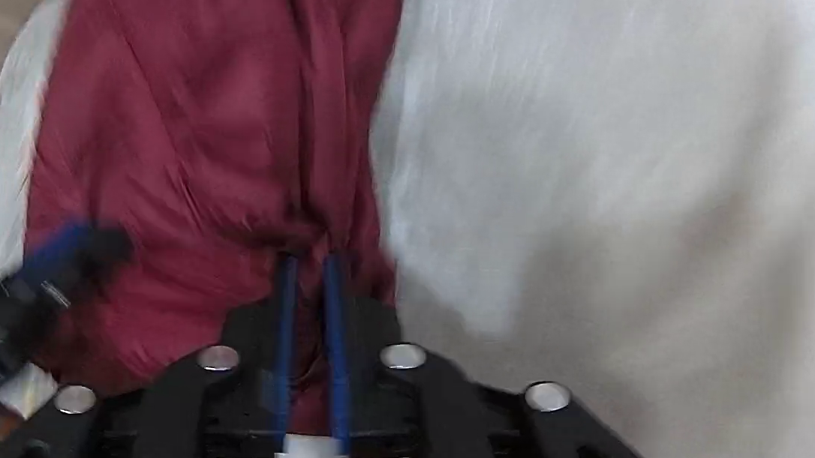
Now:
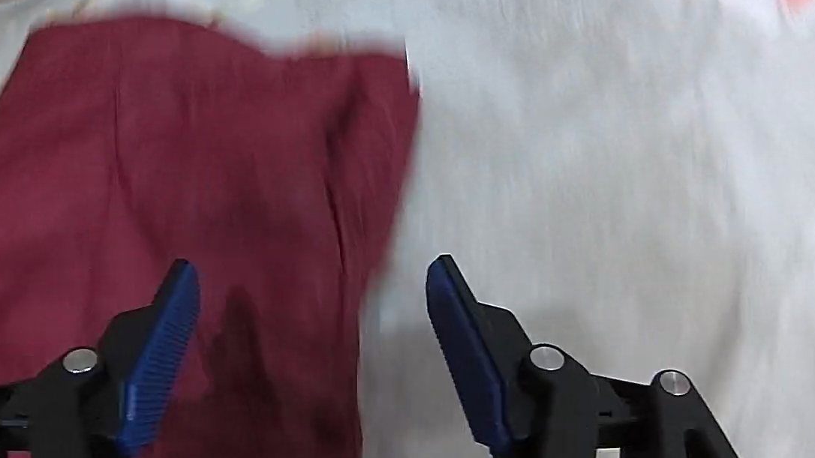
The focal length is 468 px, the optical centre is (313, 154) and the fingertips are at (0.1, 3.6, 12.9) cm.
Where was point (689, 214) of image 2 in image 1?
out of view
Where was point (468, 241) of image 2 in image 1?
[475, 25]
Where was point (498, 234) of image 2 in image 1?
[503, 11]
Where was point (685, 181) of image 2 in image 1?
out of view
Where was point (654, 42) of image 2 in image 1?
out of view
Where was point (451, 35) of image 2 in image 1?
out of view
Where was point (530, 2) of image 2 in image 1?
out of view
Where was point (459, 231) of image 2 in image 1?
[467, 17]
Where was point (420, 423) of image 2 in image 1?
[447, 186]
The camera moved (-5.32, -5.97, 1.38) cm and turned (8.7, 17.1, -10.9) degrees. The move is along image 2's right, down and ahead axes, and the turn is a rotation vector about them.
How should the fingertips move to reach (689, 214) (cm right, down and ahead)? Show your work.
Match in image 1: out of view, so can't triangulate
Depth ≈ 16.8 cm
Right of the camera ≈ 18.0 cm
Down from the camera ≈ 2.9 cm
Offset = (right, down, depth) − fingertips = (18.0, 2.9, 16.8) − (0.1, 3.6, 12.9) = (17.9, -0.7, 3.9) cm
Would the fingertips close on that exact spot? no
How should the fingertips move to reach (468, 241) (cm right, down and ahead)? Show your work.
Match in image 1: (475, 25)
Lens distortion: small
With the camera's turn undone = (475, 25) rotated by (-8.7, -17.1, 10.9) degrees = (341, 122)
Shift in x = 341 − 468 = -127 px
Pixels from centre = 341 − 313 = 28 px
Depth = (focal length × move right − pixels from centre × move ahead) / shift = (468 × (-5.32) − 28 × 1.38) / (-127) = (-2489.76 − 38.64) / (-127) = -2528.4 / (-127) = 19.9 cm
Right of the camera ≈ 7.0 cm
Down from the camera ≈ 3.9 cm
Offset = (right, down, depth) − fingertips = (7.0, 3.9, 19.9) − (0.1, 3.6, 12.9) = (6.9, 0.3, 7.0) cm
Would the fingertips close on that exact spot? no
